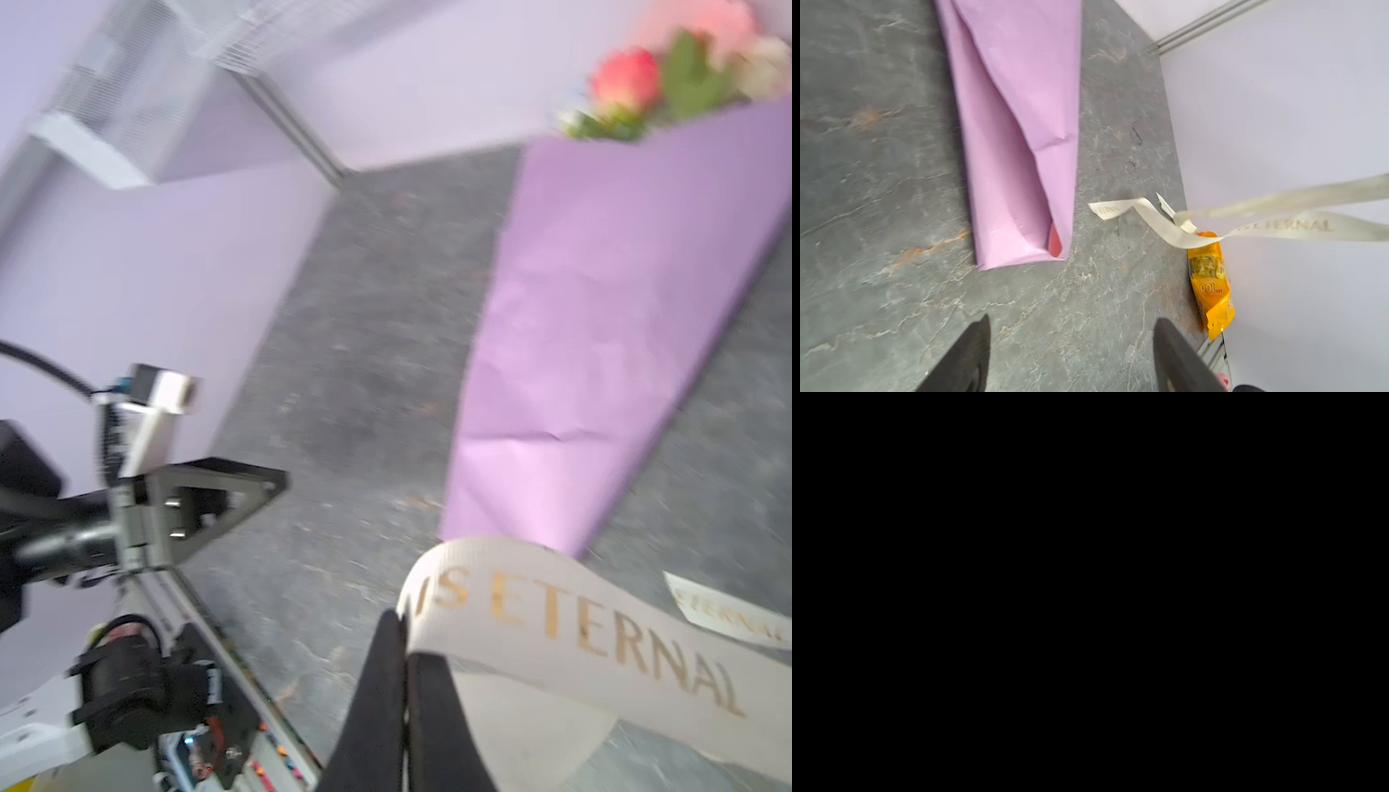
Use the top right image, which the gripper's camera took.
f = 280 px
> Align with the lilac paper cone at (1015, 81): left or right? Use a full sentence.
To grasp the lilac paper cone at (1015, 81), the jaws have to slide left.
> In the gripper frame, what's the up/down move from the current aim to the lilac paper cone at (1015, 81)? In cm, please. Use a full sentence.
On the wrist cam picture, the lilac paper cone at (1015, 81) is away from where the fingers aim, vertically, by 4.3 cm up.
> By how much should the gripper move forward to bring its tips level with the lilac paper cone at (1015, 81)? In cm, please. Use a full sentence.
Along the tool axis, the lilac paper cone at (1015, 81) sits beyond the tool tip by 21.5 cm.
